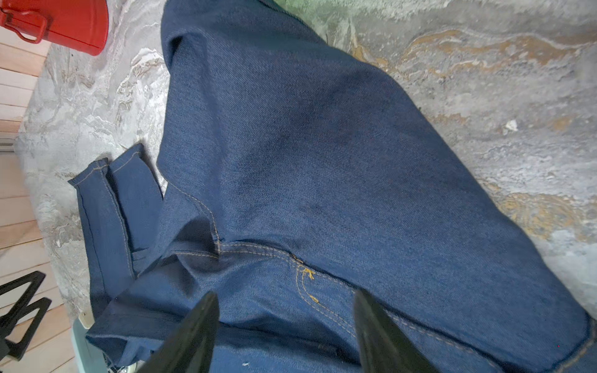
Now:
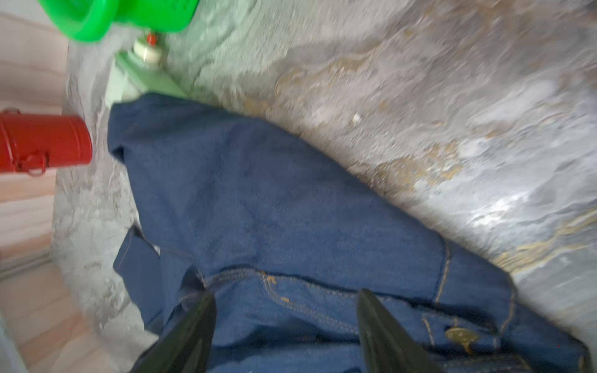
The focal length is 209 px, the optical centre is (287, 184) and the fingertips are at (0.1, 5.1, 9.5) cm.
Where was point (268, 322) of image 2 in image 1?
[279, 313]
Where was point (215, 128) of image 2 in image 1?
[330, 65]
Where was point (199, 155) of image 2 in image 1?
[295, 94]
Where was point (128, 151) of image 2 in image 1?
[188, 49]
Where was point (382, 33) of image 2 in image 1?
out of view
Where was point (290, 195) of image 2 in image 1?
[396, 190]
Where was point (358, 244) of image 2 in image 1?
[467, 281]
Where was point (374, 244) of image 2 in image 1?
[491, 289]
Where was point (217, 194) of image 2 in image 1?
[284, 152]
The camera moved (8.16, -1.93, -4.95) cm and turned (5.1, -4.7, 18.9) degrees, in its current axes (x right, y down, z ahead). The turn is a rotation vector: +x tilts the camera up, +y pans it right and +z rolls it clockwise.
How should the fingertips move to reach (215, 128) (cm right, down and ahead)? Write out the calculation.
Match in image 1: (330, 65)
Lens distortion: small
With the camera's turn undone = (330, 65) rotated by (-5.1, 4.7, -18.9) degrees = (309, 77)
Parallax in x = 309 - 215 = 94 px
Pixels from centre = 309 - 287 = 22 px
Depth = (focal length * move right - pixels from centre * move ahead) / parallax = (209 * 8.16 - 22 * (-4.95)) / 94 = (1705.44 - (-108.9)) / 94 = 1814.34 / 94 = 19.3 cm
Right of the camera: about -6.7 cm
Down from the camera: about -4.8 cm
From the fingertips = (right, down, depth) - fingertips = (-6.7, -4.8, 19.3) - (0.1, 5.1, 9.5) = (-6.8, -9.9, 9.8) cm
Is that point where the fingertips would close? no
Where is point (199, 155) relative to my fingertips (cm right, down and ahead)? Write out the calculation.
Match in image 1: (295, 94)
Lens distortion: small
With the camera's turn undone = (295, 94) rotated by (-5.1, 4.7, -18.9) degrees = (286, 114)
Parallax in x = 286 - 199 = 87 px
Pixels from centre = 286 - 287 = -1 px
Depth = (focal length * move right - pixels from centre * move ahead) / parallax = (209 * 8.16 - (-1) * (-4.95)) / 87 = (1705.44 - 4.95) / 87 = 1700.49 / 87 = 19.5 cm
Right of the camera: about -8.2 cm
Down from the camera: about -2.5 cm
From the fingertips = (right, down, depth) - fingertips = (-8.2, -2.5, 19.5) - (0.1, 5.1, 9.5) = (-8.3, -7.6, 10.0) cm
Is that point where the fingertips would close? no
